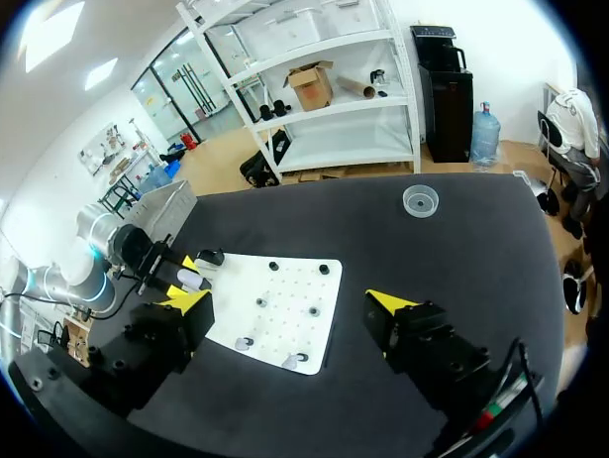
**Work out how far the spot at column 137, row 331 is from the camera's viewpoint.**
roughly 5.1 centimeters

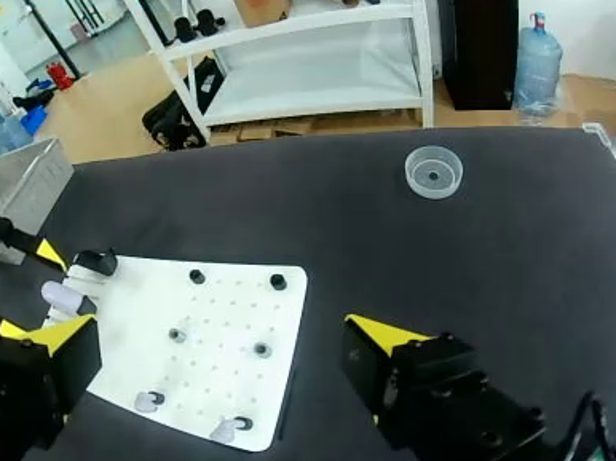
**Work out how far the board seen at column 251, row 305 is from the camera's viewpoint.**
roughly 28.4 centimeters

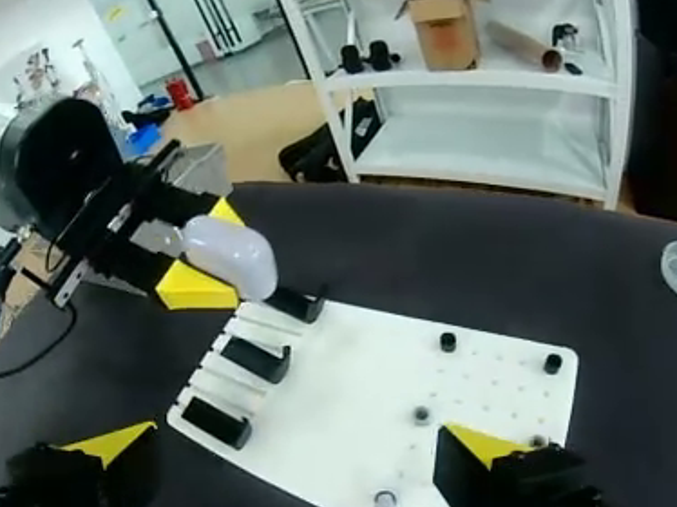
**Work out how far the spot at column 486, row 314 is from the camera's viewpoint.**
roughly 28.7 centimeters

